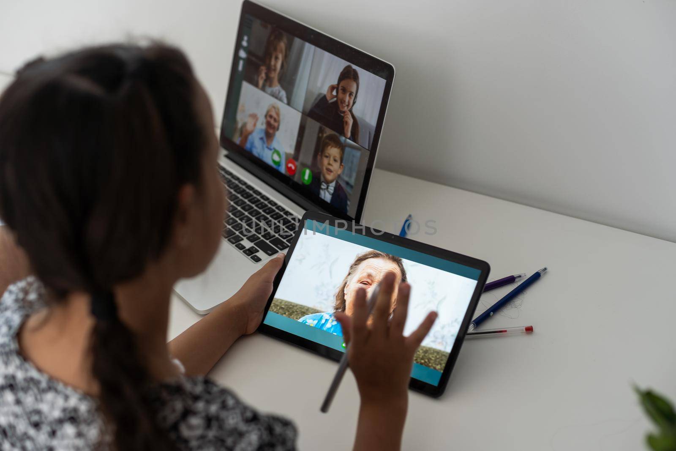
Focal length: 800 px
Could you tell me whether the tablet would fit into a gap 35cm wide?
Yes
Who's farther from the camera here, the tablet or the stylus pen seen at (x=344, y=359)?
The tablet
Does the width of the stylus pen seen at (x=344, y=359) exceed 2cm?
No
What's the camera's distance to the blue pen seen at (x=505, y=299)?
98cm
